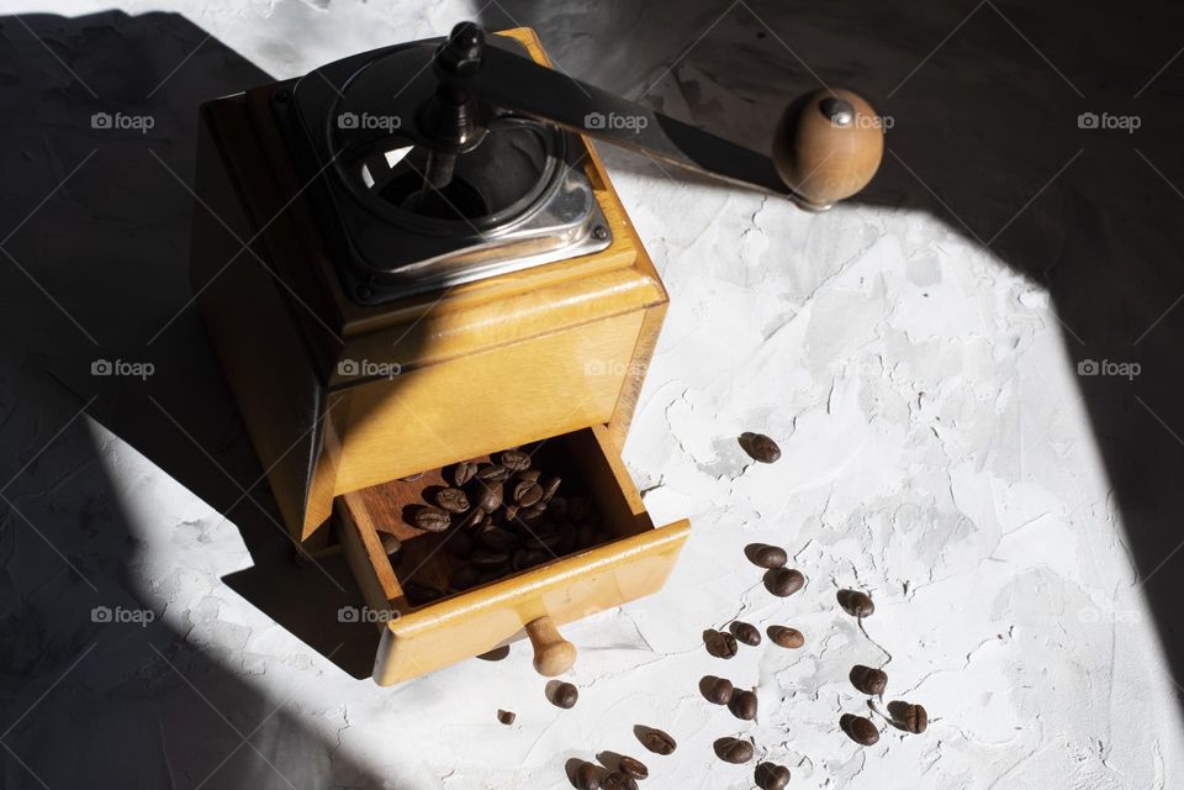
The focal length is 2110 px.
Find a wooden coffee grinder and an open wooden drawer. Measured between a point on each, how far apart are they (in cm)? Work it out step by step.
Wooden coffee grinder: at (459, 315), depth ≈ 52.8 cm
Open wooden drawer: at (511, 594), depth ≈ 56.0 cm
Difference in the image plane ≈ 7.4 cm
Depth difference = 56.0 − 52.8 = 3.2 cm
Straight-line distance = √(difference in the image plane² + depth difference²) = √(7.4² + 3.2²) = 8.1 cm
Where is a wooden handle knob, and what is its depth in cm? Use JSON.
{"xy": [828, 146], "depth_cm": 47.9}
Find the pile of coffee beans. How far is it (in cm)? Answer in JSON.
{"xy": [500, 522], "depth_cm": 60.8}
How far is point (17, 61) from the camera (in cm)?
69.2
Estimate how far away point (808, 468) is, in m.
0.66
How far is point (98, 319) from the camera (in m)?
0.65
